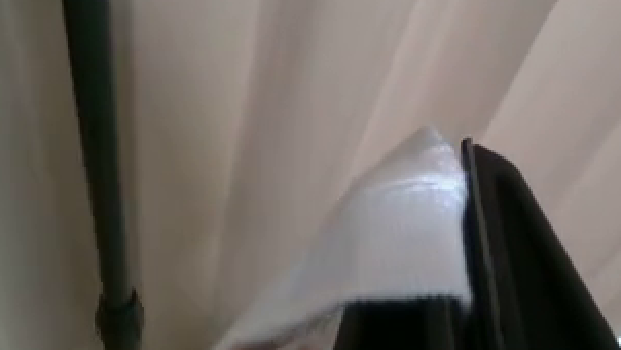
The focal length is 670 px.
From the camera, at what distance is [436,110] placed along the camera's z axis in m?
0.767

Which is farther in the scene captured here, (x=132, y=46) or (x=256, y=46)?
(x=256, y=46)

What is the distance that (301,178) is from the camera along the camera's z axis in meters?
0.816

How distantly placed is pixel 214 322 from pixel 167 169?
0.480 meters

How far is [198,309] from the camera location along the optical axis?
1111 millimetres

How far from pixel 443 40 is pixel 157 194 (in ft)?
1.181

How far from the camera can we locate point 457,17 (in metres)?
0.677

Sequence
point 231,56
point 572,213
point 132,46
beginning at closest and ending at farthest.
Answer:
point 132,46, point 231,56, point 572,213

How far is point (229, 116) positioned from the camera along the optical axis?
0.788 meters

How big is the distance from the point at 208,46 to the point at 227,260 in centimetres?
43.2

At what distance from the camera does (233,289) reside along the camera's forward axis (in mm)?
1062

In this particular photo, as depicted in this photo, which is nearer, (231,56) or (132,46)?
(132,46)

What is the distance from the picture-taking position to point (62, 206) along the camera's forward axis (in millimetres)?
861

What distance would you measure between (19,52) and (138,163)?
0.148 metres

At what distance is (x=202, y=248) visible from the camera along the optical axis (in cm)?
96.7

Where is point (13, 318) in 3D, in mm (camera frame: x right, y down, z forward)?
(-385, 189, 937)

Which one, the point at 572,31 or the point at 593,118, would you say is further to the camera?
the point at 593,118

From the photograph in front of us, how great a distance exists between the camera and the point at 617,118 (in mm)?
794

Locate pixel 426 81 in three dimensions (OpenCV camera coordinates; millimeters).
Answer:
(133, -104, 737)

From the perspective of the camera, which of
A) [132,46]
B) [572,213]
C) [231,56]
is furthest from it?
[572,213]

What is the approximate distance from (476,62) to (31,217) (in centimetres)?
54.8

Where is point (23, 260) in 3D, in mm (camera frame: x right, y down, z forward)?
(-349, 107, 882)

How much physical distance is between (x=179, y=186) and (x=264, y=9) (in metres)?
0.240
